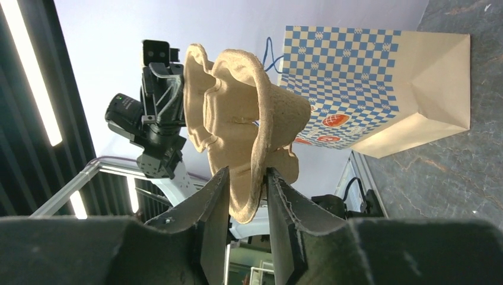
L/R of the bag at (x=381, y=79) w.r.t. gripper: right
the bag at (x=381, y=79) camera distance: 16 inches
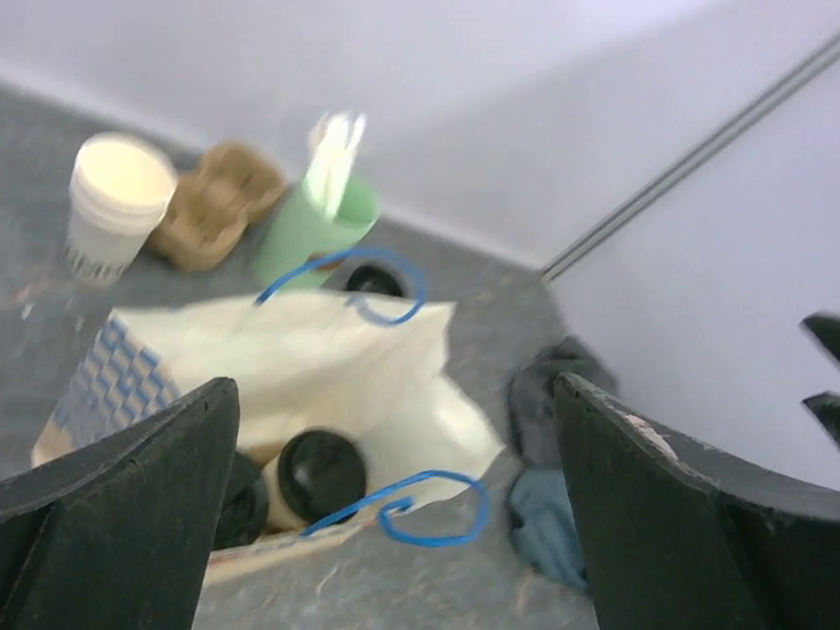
L/R of the black lid at (x=320, y=465) w.r.t. gripper: left
the black lid at (x=320, y=465) camera distance: 20 inches
